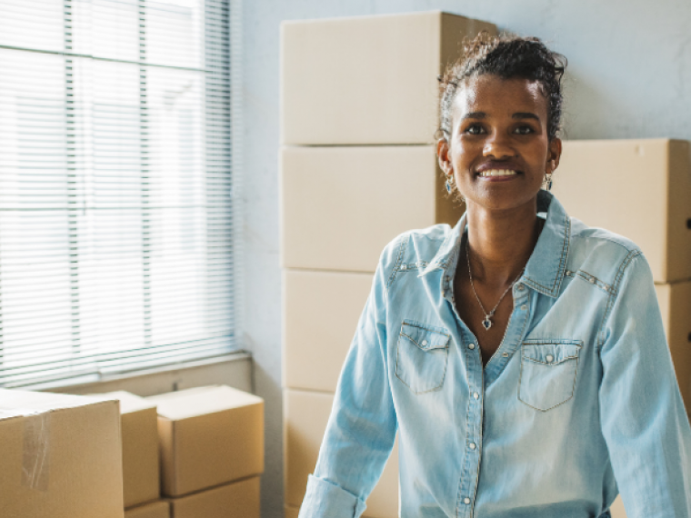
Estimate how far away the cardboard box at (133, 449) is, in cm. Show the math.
Edge pixels: (123, 390), (146, 502)
Actual size ≈ 35.7 cm
Size in pixels = √((146 − 123)² + (502 − 390)²) = 114 px
Focal length ≈ 1050 px
Distance = focal length × actual size / size in pixels = 1050 × 35.7 / 114 = 328.8 cm
